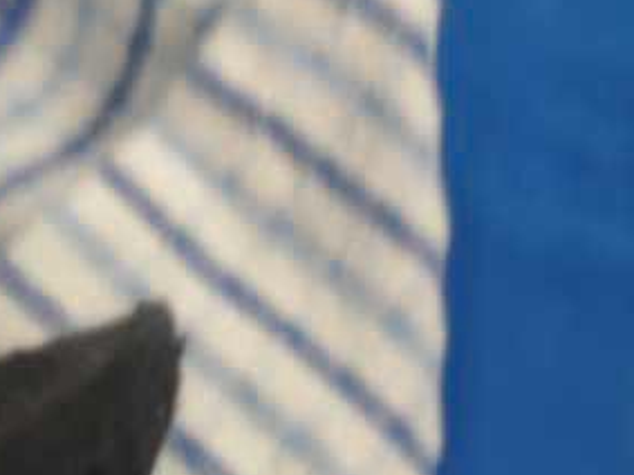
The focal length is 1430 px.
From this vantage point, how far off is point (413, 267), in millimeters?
About 268 mm from the camera.
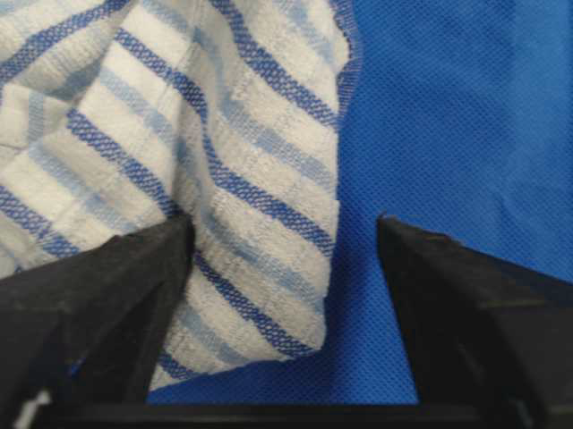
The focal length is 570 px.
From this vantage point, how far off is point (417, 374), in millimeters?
About 130 mm from the camera.
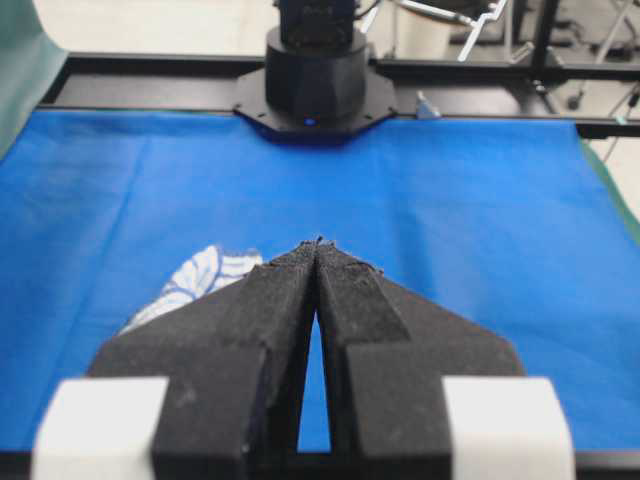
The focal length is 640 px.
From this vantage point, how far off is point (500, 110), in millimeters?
About 928 mm from the camera.
